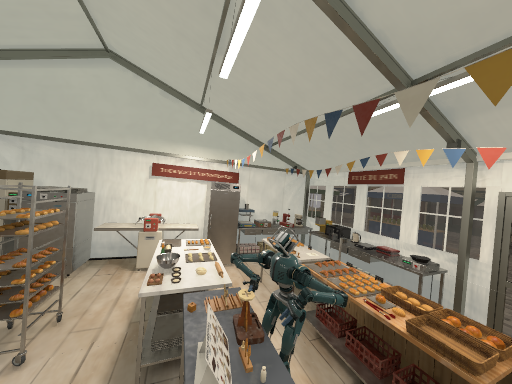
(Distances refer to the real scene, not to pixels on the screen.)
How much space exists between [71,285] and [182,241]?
2.03m

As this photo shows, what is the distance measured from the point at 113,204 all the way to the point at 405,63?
229.18 inches

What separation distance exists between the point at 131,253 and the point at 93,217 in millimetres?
1197

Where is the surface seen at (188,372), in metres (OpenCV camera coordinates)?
(-0.370, 0.988, 1.020)

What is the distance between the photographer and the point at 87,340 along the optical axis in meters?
2.15

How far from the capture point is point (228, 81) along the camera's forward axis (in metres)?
3.48

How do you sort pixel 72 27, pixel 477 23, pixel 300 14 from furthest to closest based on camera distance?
pixel 72 27, pixel 300 14, pixel 477 23

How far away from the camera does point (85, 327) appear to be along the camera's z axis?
2.33 meters

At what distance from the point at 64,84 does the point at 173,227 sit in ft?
12.65

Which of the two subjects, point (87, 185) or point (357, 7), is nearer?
point (357, 7)

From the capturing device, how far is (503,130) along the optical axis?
224.1 centimetres

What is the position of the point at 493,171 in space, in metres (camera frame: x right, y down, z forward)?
(3.357, -0.290, 2.633)

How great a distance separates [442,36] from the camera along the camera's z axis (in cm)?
166.0

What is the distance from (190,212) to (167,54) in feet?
11.52

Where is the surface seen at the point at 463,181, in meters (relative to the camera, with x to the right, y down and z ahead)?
(3.242, -0.164, 2.910)

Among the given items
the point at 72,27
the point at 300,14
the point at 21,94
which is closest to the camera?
the point at 300,14

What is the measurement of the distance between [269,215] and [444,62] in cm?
484.5

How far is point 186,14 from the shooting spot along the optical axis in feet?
8.17

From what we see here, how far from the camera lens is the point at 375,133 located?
3191 millimetres

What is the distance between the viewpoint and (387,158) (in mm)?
3749

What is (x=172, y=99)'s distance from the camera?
4.80 metres

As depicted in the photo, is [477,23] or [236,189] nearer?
[477,23]

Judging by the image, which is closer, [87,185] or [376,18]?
[376,18]
